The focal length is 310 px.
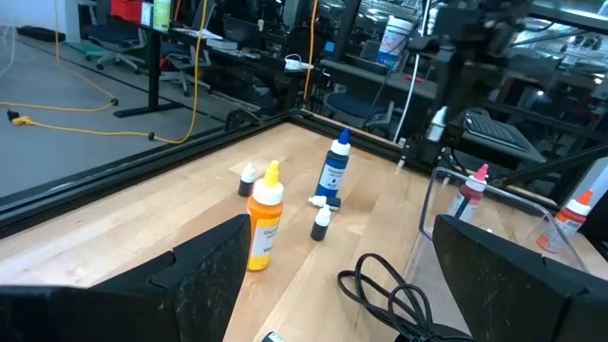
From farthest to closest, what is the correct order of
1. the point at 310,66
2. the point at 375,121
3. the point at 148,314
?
1. the point at 310,66
2. the point at 375,121
3. the point at 148,314

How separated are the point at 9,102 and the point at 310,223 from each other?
2.931 metres

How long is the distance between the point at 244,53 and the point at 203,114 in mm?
1276

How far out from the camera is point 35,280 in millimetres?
250

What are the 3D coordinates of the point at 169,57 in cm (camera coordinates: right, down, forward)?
(-157.2, -134.0, 349.6)

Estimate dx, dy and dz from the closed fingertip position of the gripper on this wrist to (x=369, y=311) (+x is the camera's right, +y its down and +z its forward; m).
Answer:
(0.051, 0.115, 0.191)

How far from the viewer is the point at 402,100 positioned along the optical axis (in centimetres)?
102.9

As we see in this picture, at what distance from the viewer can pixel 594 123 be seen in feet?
9.931

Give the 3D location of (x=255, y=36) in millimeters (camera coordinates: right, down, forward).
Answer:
(-392, -1039, 2307)

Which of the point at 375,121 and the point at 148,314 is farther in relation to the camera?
the point at 375,121

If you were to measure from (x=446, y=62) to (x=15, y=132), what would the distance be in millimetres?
2546

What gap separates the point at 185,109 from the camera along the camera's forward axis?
313.9cm

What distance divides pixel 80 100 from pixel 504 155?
3.129m

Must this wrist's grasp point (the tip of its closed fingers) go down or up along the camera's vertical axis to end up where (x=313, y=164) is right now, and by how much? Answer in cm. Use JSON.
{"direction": "up", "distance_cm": 3.9}

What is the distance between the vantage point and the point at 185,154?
482 millimetres

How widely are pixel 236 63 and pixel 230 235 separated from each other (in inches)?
91.19

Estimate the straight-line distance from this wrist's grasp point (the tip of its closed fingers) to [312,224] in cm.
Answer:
32.9

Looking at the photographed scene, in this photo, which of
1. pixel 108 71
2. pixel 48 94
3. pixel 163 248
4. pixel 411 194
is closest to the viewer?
pixel 163 248

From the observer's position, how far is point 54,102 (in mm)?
2459

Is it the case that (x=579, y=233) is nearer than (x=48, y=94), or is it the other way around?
(x=579, y=233)

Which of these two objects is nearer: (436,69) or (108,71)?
(436,69)

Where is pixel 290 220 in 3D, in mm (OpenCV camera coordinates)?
(-24, 64, 430)

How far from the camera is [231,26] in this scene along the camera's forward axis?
91.80 inches

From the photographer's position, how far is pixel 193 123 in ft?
9.136

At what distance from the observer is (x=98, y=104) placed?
2638mm

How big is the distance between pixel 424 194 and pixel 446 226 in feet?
1.904

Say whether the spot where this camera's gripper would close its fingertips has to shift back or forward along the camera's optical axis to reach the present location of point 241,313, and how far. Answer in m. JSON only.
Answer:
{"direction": "forward", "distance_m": 0.167}
